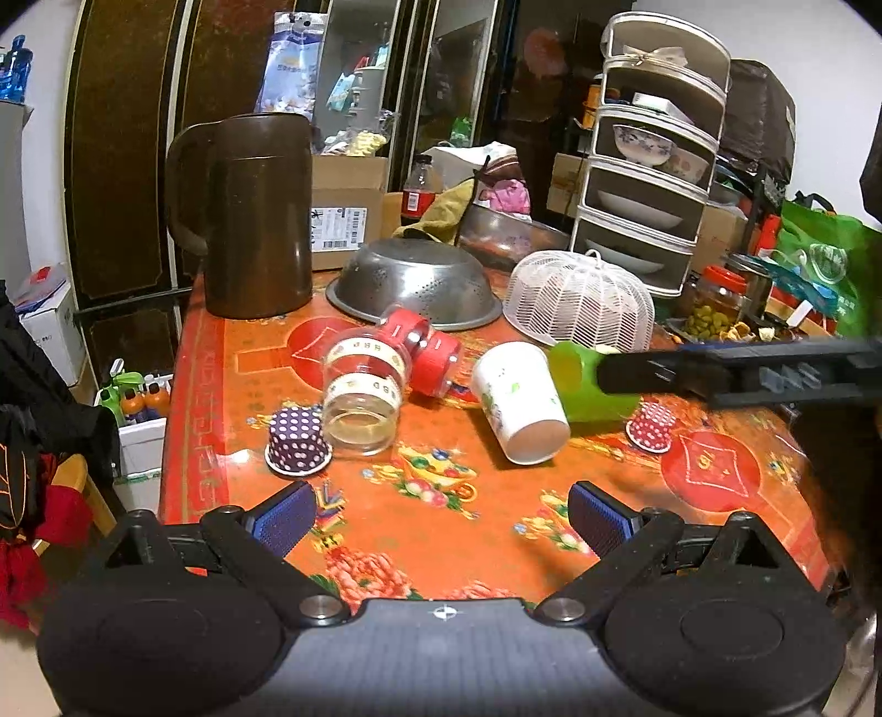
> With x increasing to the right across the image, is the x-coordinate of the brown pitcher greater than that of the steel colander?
no
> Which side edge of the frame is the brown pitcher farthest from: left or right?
right
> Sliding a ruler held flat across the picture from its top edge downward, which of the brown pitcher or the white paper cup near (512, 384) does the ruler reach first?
the brown pitcher
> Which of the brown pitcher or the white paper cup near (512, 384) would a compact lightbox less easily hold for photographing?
the brown pitcher
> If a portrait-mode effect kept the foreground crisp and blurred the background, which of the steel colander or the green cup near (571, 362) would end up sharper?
the green cup
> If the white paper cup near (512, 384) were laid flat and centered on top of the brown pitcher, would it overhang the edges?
no
